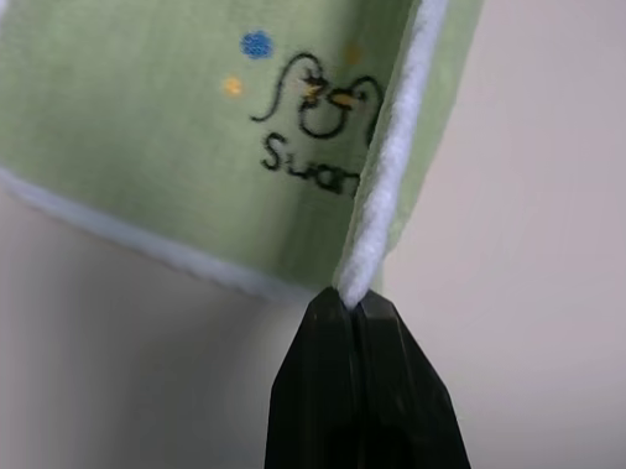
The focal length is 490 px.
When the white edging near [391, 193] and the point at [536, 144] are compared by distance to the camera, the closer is the white edging near [391, 193].
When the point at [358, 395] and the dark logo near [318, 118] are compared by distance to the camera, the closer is the point at [358, 395].
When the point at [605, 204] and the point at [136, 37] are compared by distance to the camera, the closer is the point at [136, 37].
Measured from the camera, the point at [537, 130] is 19.4 centimetres away.
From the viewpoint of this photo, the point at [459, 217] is 18.8 centimetres away.
